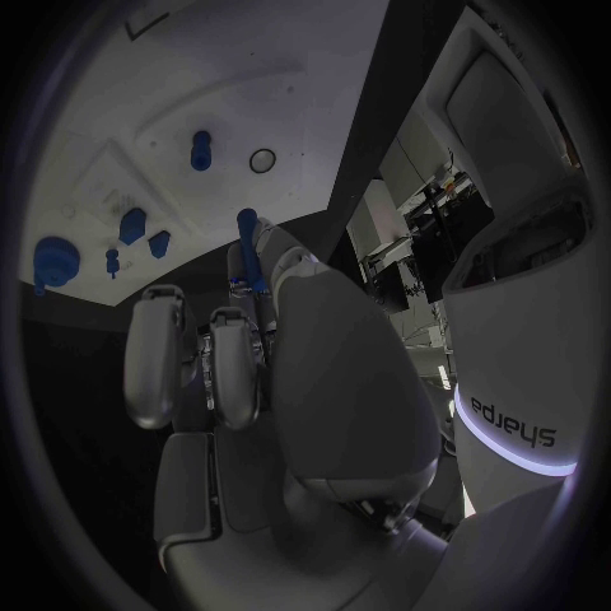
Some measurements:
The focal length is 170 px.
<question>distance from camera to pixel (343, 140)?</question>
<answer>Somewhere near 135 mm.</answer>
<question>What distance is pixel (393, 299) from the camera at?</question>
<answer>Approximately 1396 mm.</answer>
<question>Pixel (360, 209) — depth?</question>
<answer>1292 mm from the camera.</answer>
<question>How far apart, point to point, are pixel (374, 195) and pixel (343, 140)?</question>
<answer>About 1418 mm.</answer>
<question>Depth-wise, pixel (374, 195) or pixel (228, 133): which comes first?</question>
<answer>Pixel (228, 133).</answer>
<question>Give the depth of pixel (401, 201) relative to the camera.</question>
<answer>About 850 mm from the camera.</answer>
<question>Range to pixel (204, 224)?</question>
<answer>It's 160 mm away.</answer>
